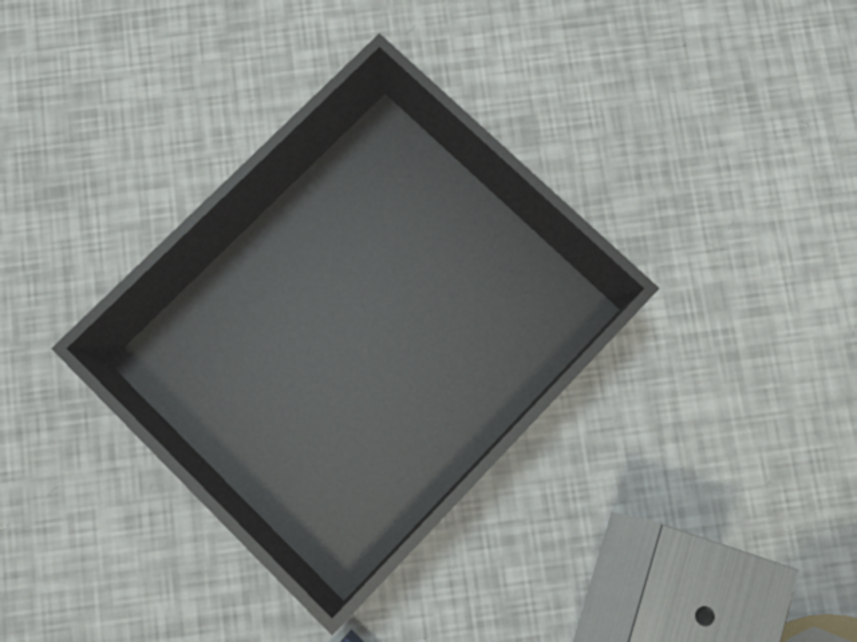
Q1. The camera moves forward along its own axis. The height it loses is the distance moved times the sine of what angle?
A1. 81°

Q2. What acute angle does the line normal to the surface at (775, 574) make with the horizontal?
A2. 90°

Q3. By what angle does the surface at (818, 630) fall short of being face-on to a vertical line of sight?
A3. 90°

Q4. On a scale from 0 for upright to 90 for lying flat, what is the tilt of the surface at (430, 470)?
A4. 90°

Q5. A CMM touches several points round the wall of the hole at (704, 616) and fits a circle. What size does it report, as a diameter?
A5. 0.5 cm

